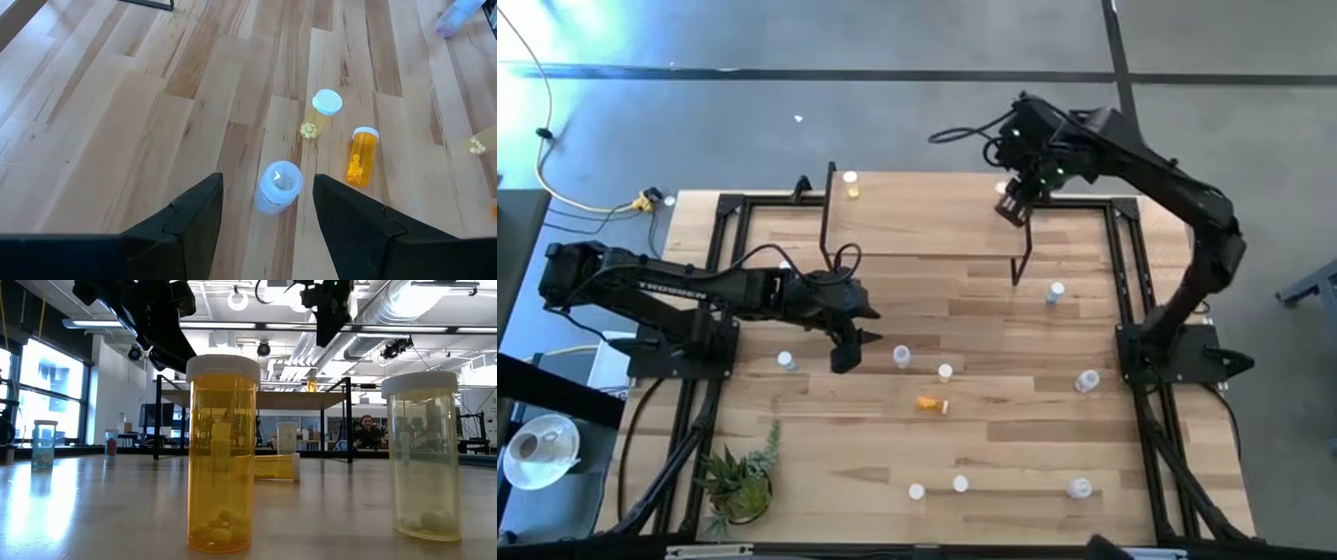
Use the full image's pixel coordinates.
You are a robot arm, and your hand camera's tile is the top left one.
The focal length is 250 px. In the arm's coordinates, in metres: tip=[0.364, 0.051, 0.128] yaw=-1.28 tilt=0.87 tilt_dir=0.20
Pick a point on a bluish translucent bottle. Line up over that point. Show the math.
Bluish translucent bottle: pixel (279, 187)
Where the gripper would land: (245, 238)
Error right in the image ~ 0.022 m
Error up in the image ~ 0.031 m
Image right, in the arm's axes = (cos(yaw), sin(yaw)) = (cos(-1.28), sin(-1.28)) = (0.287, -0.958)
Image up, in the arm's axes = (-sin(yaw), cos(yaw)) = (0.958, 0.287)
Move = error right * image right + error up * image up = 0.022 * (0.287, -0.958) + 0.031 * (0.958, 0.287) = (0.036, -0.012) m
Goal = tip + move = (0.364, 0.051) + (0.036, -0.012) = (0.400, 0.039) m
Length of the move = sqrt(0.036**2 + (-0.012)**2) = 0.038 m
Lined up to begin with (within 0.02 m)? 0.038 >= 0.02, so no
